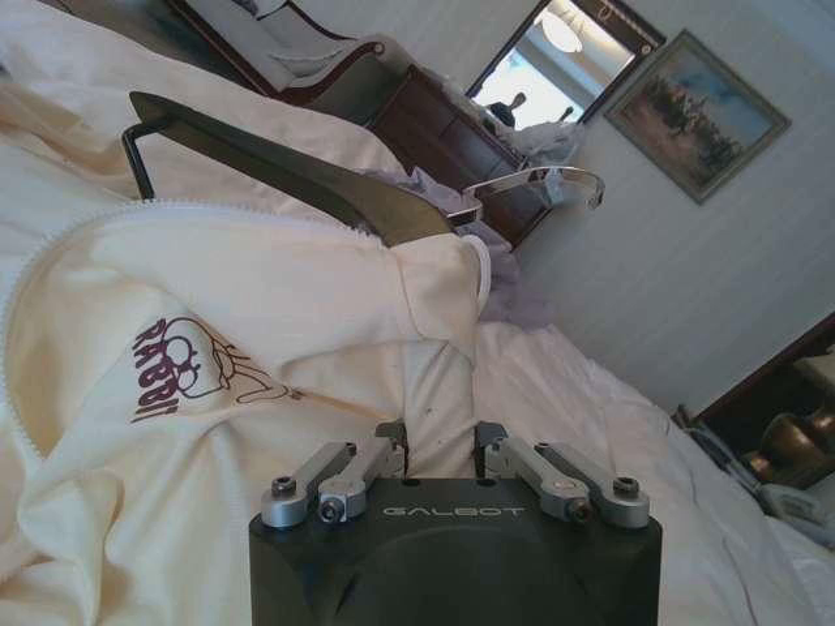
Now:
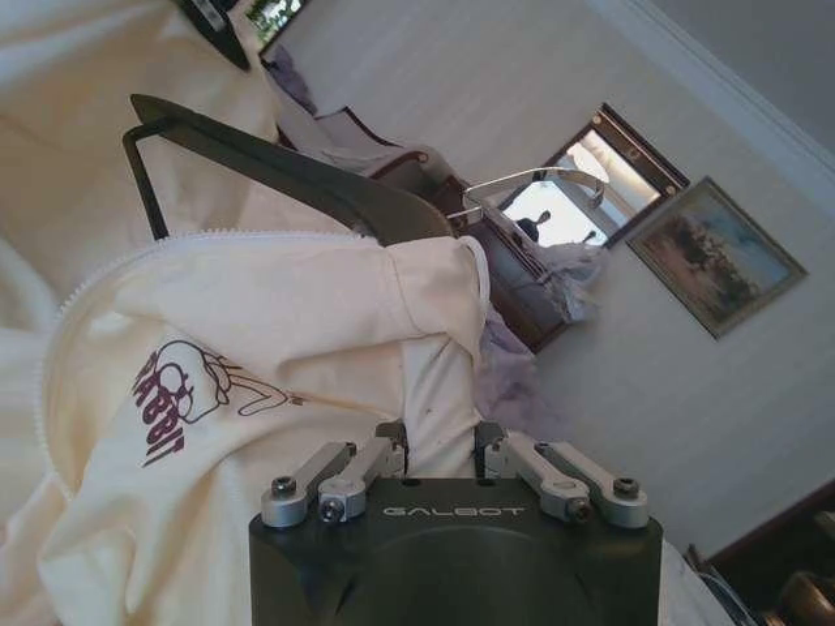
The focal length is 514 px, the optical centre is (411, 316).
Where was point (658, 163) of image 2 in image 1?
[631, 21]
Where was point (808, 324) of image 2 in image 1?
[791, 177]
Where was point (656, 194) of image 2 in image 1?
[632, 57]
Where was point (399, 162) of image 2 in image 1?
[354, 57]
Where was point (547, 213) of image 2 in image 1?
[521, 95]
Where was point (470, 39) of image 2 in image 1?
out of view
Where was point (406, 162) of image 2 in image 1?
[361, 56]
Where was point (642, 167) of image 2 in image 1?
[615, 28]
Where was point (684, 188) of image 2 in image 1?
[660, 46]
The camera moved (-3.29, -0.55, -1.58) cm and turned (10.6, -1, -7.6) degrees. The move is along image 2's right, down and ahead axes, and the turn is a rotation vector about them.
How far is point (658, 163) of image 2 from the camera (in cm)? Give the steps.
Match in image 1: (631, 21)
Lens distortion: small
With the camera's turn undone = (631, 21) rotated by (-10.6, 1, 7.6) degrees = (653, 163)
Shift in x = 653 - 658 = -5 px, too small to triangulate
Depth by eye: about 314.3 cm
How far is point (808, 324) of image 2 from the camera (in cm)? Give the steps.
Match in image 1: (791, 177)
Lens distortion: small
With the camera's turn undone = (791, 177) rotated by (-10.6, 1, 7.6) degrees = (805, 325)
Shift in x = 805 - 808 = -3 px, too small to triangulate
Depth by eye: about 289.3 cm
